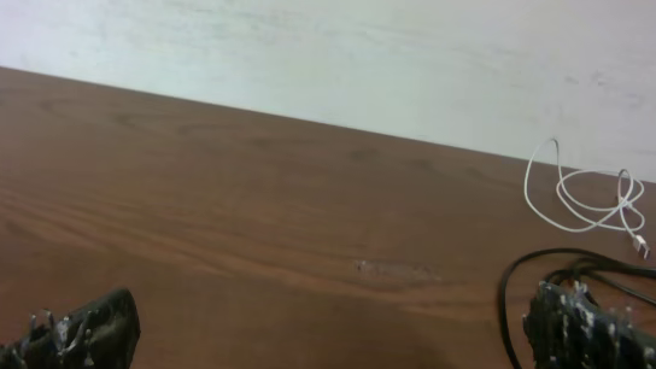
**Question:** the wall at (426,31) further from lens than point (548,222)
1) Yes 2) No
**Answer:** 1

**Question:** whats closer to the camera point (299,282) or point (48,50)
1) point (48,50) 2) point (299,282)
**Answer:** 2

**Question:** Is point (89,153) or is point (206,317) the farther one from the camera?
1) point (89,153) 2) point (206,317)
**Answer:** 1

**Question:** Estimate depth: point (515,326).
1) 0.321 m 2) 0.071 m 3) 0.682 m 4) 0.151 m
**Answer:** 1

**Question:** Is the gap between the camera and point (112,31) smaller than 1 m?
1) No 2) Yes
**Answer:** 2

